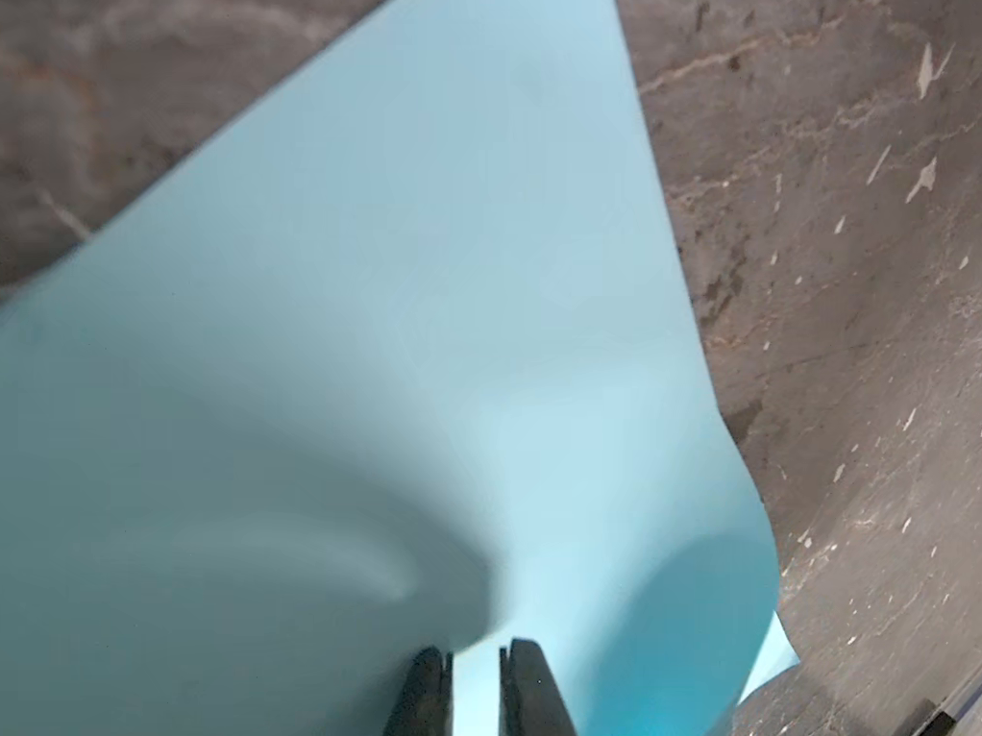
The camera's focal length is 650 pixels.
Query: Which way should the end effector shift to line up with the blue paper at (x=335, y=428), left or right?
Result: Left
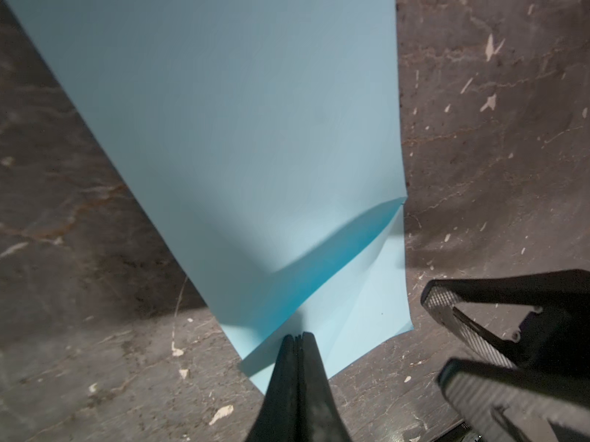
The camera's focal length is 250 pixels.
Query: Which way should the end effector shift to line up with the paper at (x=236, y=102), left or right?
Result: Left
